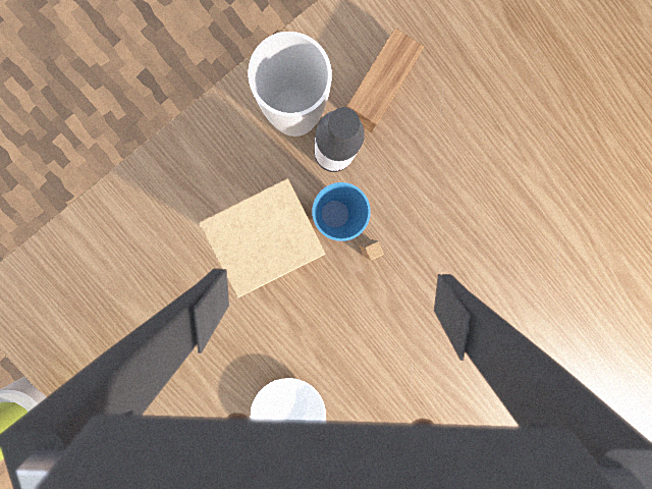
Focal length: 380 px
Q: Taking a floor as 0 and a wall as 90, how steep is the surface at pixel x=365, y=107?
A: 0 deg
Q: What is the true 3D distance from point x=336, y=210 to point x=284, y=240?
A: 23 centimeters
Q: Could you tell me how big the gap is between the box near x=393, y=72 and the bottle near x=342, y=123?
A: 2 centimeters
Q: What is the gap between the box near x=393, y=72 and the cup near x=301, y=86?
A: 3 centimeters
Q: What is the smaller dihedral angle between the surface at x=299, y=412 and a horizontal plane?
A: 1 deg
